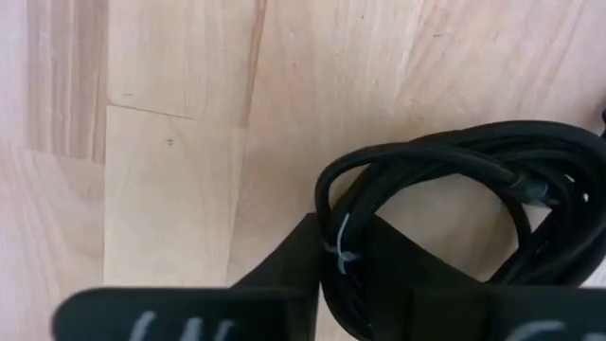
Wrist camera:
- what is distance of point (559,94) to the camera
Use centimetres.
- Depth: 9.7 centimetres.
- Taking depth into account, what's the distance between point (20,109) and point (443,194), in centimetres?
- The distance is about 14.8 centimetres.
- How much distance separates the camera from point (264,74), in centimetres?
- The camera is 9.8 centimetres from point (264,74).
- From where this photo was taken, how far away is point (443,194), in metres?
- 0.106 metres.
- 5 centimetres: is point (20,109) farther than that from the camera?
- Yes.
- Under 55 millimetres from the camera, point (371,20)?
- No.
